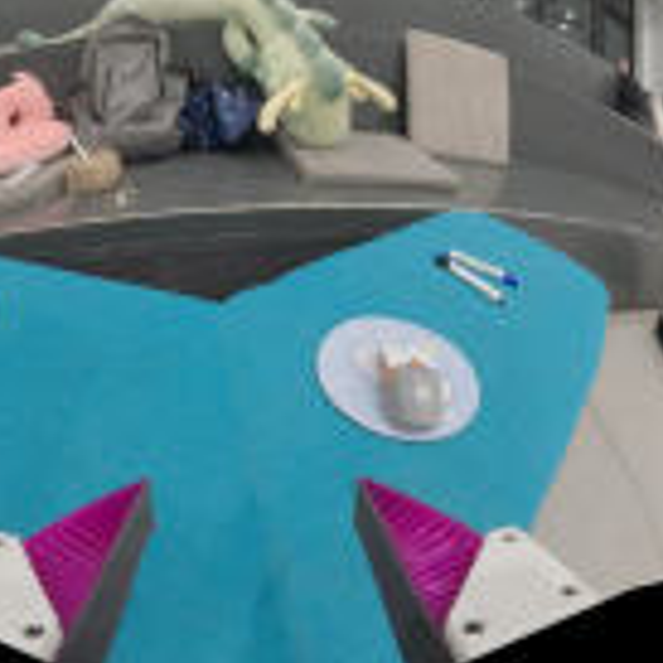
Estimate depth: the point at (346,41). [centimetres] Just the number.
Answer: 116.6
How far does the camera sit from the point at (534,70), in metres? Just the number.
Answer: 1.890
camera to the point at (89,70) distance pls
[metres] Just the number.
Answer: 0.837
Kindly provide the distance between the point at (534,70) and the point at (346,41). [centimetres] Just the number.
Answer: 148.2
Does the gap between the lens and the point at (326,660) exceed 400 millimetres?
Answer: No
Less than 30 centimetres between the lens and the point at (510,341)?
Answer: No
